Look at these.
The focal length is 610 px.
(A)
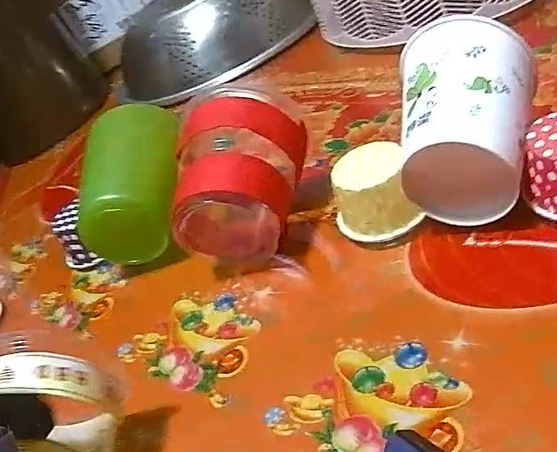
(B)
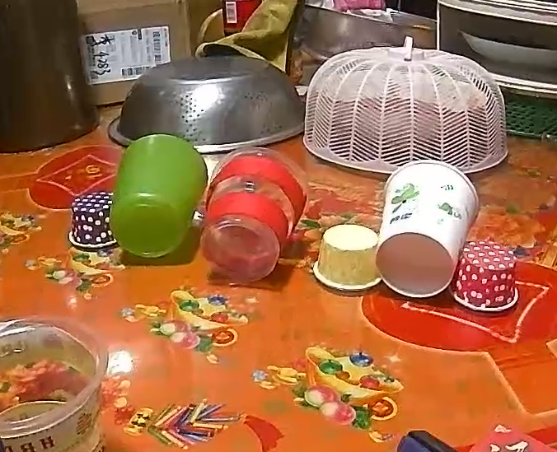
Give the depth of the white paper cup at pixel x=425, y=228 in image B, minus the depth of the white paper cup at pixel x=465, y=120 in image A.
136mm
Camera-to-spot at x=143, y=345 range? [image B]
361mm
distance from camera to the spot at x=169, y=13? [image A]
562mm
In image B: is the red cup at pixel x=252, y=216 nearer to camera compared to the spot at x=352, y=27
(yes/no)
Yes
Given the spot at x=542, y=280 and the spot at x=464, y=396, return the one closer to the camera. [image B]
The spot at x=464, y=396
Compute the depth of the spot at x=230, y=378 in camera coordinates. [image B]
336mm
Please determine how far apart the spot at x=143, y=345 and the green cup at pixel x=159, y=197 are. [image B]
115mm
